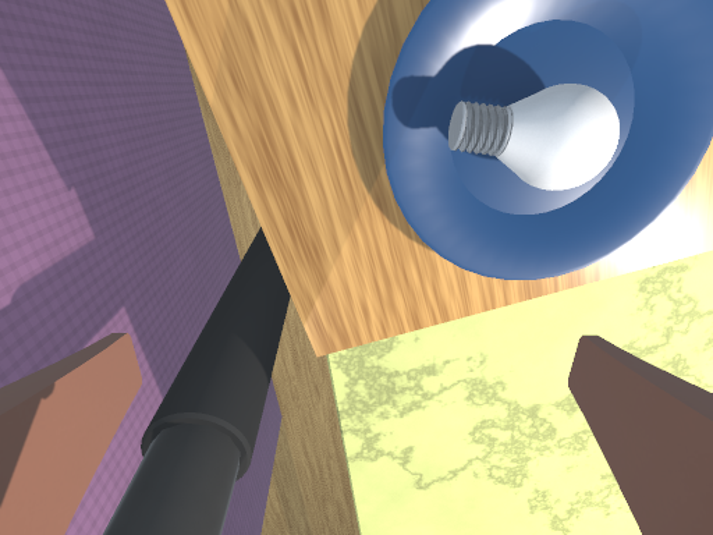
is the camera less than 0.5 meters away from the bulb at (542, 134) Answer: yes
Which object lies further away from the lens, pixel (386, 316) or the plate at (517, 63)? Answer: pixel (386, 316)
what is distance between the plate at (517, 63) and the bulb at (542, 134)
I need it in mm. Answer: around 61 millimeters
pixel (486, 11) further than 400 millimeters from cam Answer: no
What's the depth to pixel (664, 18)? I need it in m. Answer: around 0.217 meters
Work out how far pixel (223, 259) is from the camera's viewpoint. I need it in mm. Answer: around 1130 millimeters
